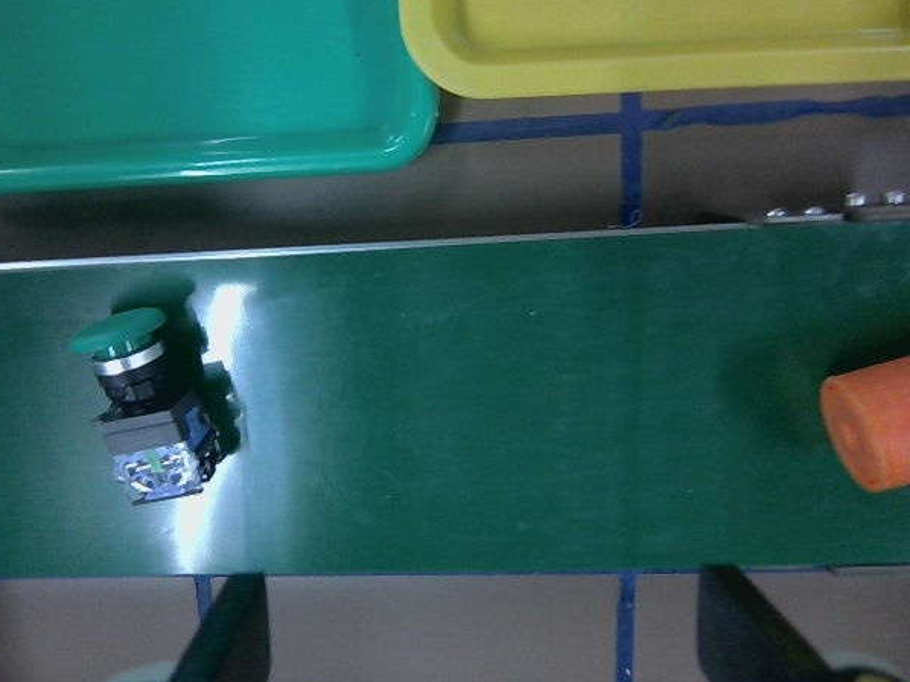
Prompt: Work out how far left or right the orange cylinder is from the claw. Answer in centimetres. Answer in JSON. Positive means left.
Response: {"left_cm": -14.3}

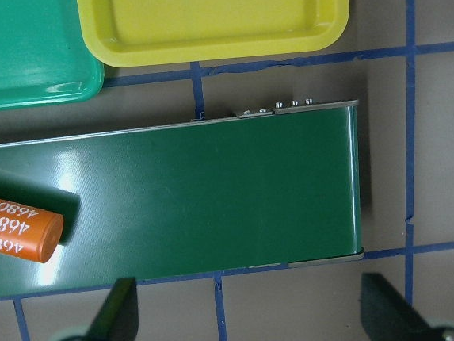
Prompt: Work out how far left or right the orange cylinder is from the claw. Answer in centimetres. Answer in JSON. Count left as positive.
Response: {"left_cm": 21.2}

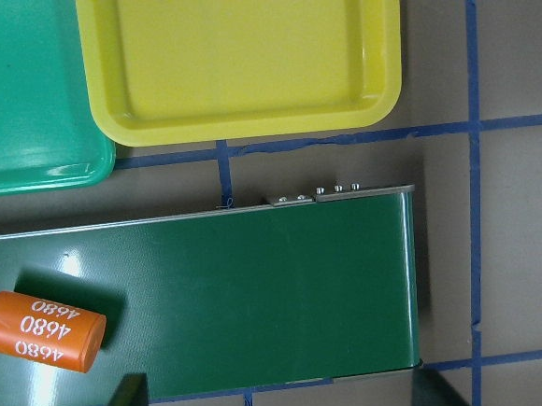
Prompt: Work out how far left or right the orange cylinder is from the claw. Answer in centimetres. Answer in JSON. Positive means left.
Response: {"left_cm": 18.5}

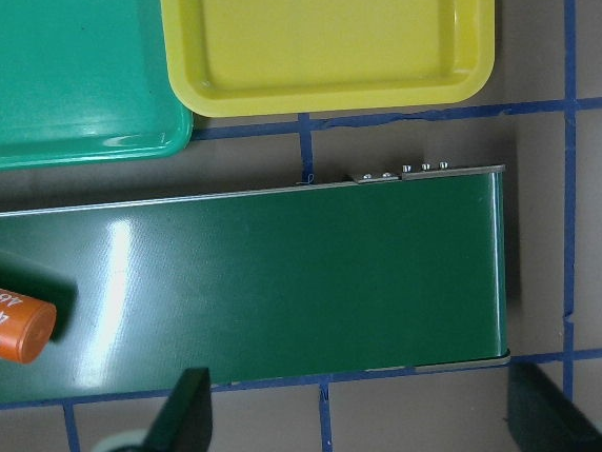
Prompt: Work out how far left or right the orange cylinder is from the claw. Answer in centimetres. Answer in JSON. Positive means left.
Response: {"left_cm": 23.3}

